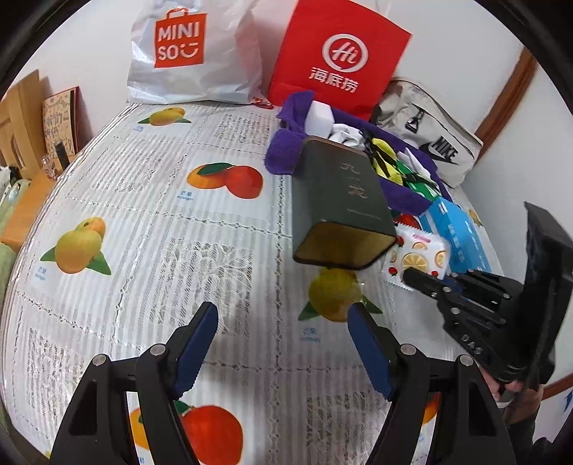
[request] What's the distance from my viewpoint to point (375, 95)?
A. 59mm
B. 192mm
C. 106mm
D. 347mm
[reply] D
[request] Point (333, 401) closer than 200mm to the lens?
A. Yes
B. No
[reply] A
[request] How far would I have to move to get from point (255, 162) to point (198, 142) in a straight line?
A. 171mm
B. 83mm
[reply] B
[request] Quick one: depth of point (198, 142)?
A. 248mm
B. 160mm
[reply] A
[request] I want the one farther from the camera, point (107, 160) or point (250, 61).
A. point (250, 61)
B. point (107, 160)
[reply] A
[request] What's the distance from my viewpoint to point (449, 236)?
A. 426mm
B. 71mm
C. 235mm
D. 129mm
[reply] C
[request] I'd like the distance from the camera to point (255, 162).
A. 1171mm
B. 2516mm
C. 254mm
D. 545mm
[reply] C
